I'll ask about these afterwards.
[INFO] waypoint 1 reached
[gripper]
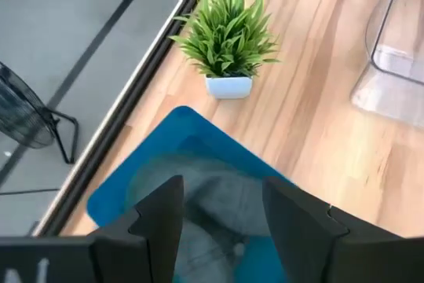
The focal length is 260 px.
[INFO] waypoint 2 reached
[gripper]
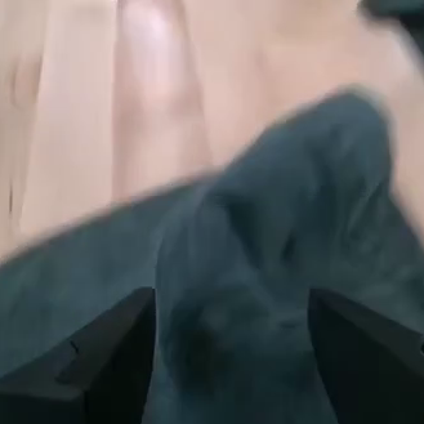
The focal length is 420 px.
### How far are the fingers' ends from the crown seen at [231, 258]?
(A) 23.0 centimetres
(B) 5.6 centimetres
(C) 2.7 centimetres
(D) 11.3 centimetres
B

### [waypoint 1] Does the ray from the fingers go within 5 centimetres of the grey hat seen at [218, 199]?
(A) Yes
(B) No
B

